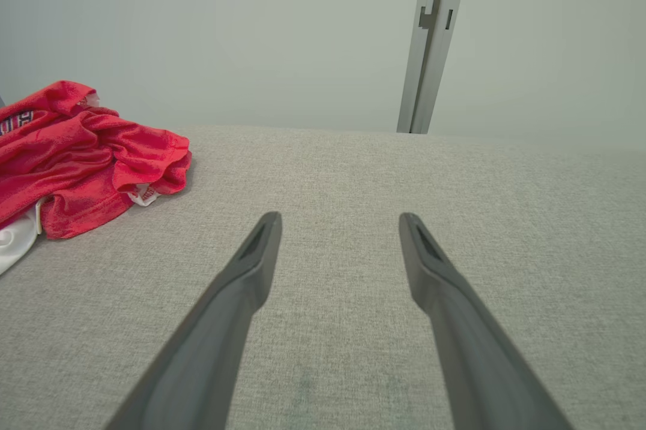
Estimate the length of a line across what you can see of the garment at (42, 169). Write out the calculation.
Actual size ≈ 11.0 cm
Opposite edges: (10, 105), (76, 235)
Size in pixels = √((76 − 10)² + (235 − 105)²) = 146 px
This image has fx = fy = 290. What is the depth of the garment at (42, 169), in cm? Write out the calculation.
Depth = focal length × actual size ÷ size in pixels = 290 × 11.0 ÷ 146 = 21.8 cm
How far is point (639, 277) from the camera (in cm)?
21.0
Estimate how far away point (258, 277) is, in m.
0.08
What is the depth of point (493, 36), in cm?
58.1
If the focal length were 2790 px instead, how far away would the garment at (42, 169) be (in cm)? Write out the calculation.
Depth = focal length × actual size ÷ size in pixels = 2790 × 11.0 ÷ 146 = 210.2 cm
